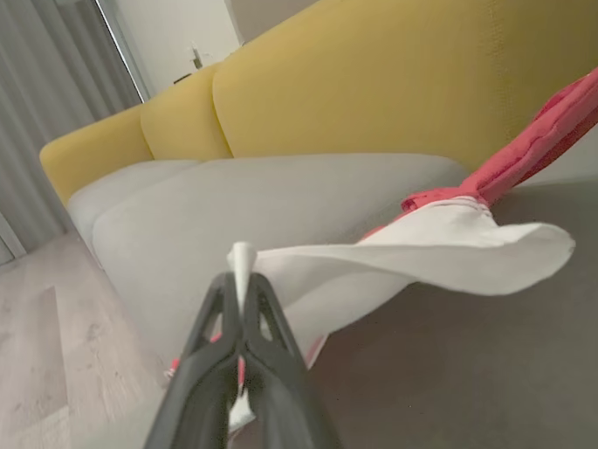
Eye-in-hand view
The camera is separated from the point at column 45, row 113 by 299 centimetres.
Straight-line distance, the point at column 362, row 8 to the point at column 525, row 423: 83 centimetres.
From the look of it, the point at column 525, row 423 is 21 centimetres from the camera.
From the lens, the point at column 560, row 360 is about 24 centimetres away.
Going straight from the point at column 45, row 113 to the point at column 560, row 360 covers 353 centimetres.
The estimated depth of the point at column 27, row 214 from the camera is 297 centimetres.
The point at column 362, row 8 has a depth from the camera of 86 centimetres.
